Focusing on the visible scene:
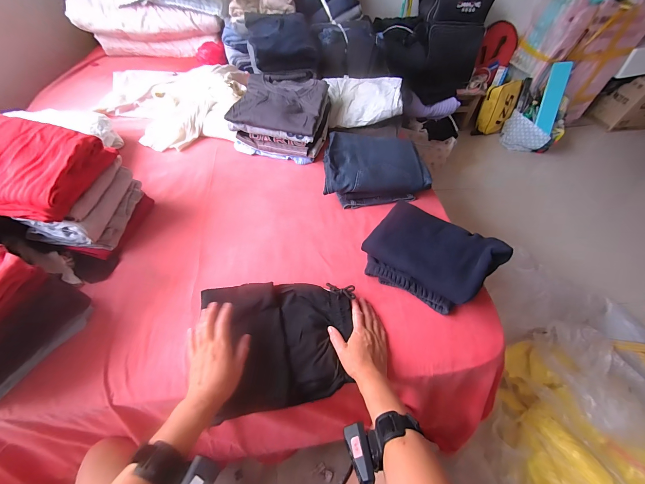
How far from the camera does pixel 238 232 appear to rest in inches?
27.02

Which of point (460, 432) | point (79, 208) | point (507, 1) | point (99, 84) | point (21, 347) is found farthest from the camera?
point (507, 1)

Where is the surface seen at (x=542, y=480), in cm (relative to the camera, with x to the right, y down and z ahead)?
(62.0, 67.2, 76.4)

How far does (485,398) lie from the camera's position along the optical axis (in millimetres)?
586

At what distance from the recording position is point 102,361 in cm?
48.6

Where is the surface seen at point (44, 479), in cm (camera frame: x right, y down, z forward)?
(-57.1, 48.8, 55.7)

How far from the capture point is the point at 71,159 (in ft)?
1.686

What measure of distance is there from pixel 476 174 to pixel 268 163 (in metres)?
1.937

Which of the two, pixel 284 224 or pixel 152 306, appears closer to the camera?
pixel 152 306

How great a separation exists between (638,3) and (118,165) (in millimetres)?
2805

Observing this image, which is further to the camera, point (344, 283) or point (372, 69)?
point (372, 69)

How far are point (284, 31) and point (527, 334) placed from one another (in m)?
1.413

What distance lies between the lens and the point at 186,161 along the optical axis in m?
0.829

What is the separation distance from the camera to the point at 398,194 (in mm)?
751

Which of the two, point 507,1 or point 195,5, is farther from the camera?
point 507,1

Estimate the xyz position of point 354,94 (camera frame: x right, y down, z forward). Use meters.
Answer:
(0.108, -0.499, 0.919)

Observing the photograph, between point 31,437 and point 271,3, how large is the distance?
1416 mm

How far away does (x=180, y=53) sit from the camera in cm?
129.3

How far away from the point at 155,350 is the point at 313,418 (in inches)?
13.37

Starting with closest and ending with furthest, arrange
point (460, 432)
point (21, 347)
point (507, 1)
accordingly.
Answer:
1. point (21, 347)
2. point (460, 432)
3. point (507, 1)

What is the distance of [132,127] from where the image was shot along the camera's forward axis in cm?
93.7

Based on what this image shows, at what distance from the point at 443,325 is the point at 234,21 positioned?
126.8 cm

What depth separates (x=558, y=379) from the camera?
2.943 feet
